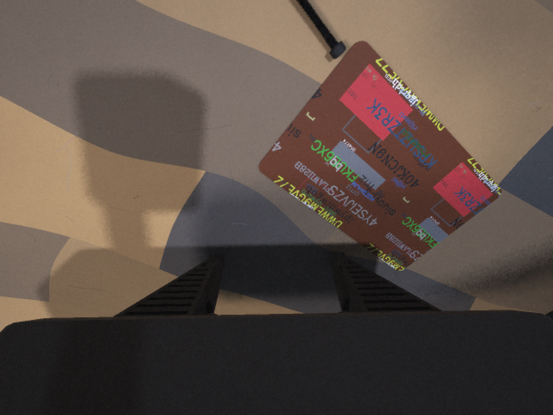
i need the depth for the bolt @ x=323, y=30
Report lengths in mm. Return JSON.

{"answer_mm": 77}

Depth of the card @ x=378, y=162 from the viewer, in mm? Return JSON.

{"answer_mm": 100}

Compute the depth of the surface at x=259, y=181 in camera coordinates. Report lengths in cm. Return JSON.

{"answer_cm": 10.3}

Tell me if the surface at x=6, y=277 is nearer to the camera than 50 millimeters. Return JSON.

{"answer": false}

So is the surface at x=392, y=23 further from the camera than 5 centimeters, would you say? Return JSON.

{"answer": true}

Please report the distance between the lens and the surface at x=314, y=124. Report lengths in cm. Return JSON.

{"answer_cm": 9.2}

